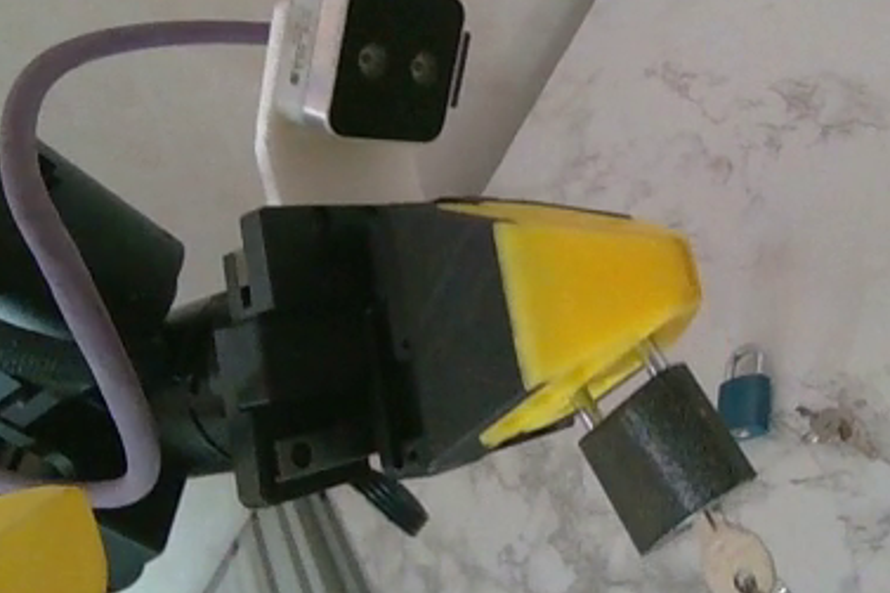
Question: Would the black padlock near column 671, row 464 be on the right or left hand side of a person looking over the camera's shoulder? Format: JSON
Answer: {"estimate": "right"}

Question: Subtracting the camera distance of the blue padlock near column 744, row 393 from that of the key near column 737, row 558, is the result negative or positive? Format: JSON
Answer: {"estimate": "negative"}

Question: If the photo were read like a map with north at the top, which of the black padlock near column 671, row 464 or the key near column 737, row 558 would be further south? Format: JSON
Answer: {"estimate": "the key"}

Question: Is the claim 'the blue padlock near column 744, row 393 is nearer the camera than the black padlock near column 671, row 464' false? Format: JSON
Answer: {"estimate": "yes"}

